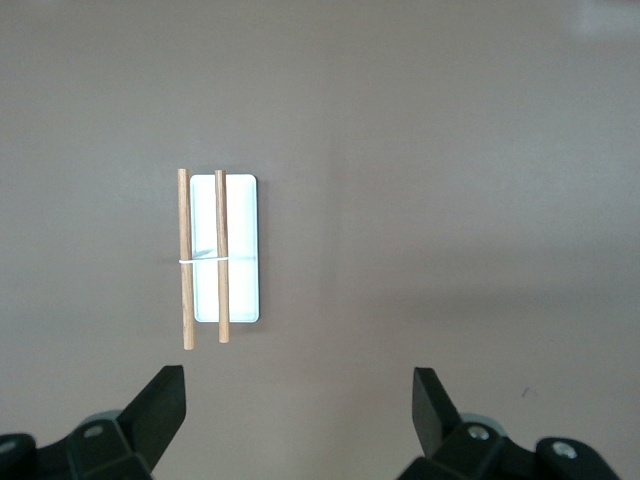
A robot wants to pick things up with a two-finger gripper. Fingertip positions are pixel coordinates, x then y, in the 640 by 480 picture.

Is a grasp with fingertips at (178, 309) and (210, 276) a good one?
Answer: Yes

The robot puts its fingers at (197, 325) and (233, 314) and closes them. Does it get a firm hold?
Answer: No

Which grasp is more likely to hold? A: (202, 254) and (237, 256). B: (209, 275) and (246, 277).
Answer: B

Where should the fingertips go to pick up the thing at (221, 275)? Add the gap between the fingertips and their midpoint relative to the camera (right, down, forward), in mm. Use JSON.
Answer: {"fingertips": [[209, 244], [244, 239]], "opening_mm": 52, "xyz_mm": [-142, -4, 571]}

